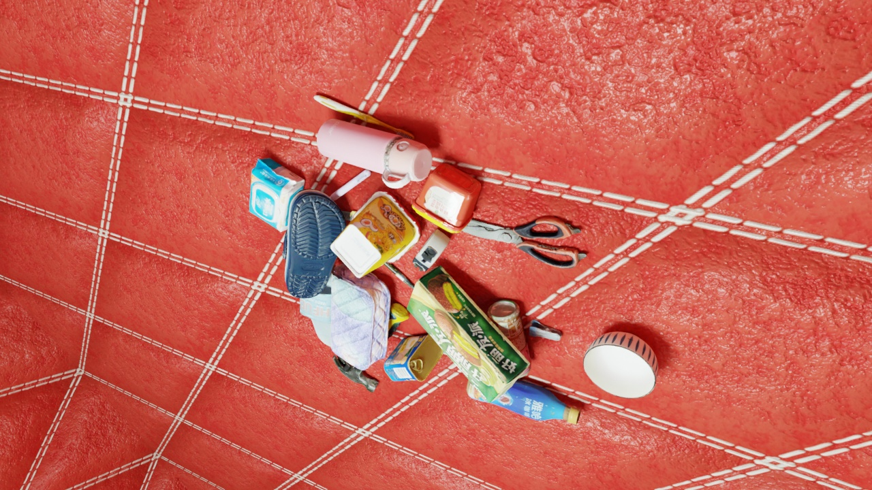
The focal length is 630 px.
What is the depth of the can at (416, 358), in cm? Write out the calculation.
Edge pixels: (387, 358), (440, 358)
Actual size across the view ~ 10.9 cm
Size in the image = 440 - 387 = 53 px
Distance = focal length * actual size / size in the image = 630 * 10.9 / 53 = 129.6 cm
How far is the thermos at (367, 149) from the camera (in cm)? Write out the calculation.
Edge pixels: (316, 135), (429, 172)
Actual size across the view ~ 18.8 cm
Size in the image = sqrt((429 - 316)**2 + (172 - 135)**2) = 119 px
Distance = focal length * actual size / size in the image = 630 * 18.8 / 119 = 99.5 cm
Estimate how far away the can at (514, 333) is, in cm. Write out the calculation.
Edge pixels: (494, 302), (528, 372)
Actual size across the view ~ 14.1 cm
Size in the image = sqrt((528 - 494)**2 + (372 - 302)**2) = 78 px
Distance = focal length * actual size / size in the image = 630 * 14.1 / 78 = 113.9 cm
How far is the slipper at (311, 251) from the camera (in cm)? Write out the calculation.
Edge pixels: (318, 191), (303, 298)
Actual size across the view ~ 20.9 cm
Size in the image = sqrt((318 - 303)**2 + (298 - 191)**2) = 108 px
Distance = focal length * actual size / size in the image = 630 * 20.9 / 108 = 121.9 cm
